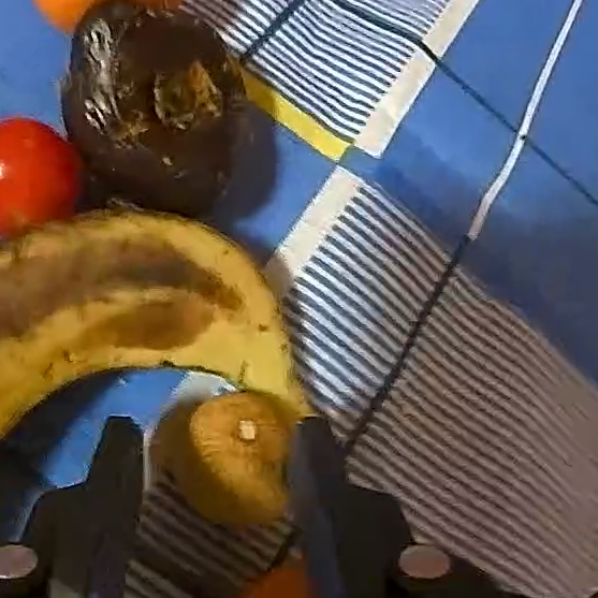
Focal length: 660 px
Of the red tomato at (16,176) or the dark wrinkled fruit at (154,93), which would a right-moving sweep hit last?
the dark wrinkled fruit
Suppose each object is pasted where the other one was. Is the dark wrinkled fruit at (154,93) now to the left or right of the red tomato at (16,176)?
left
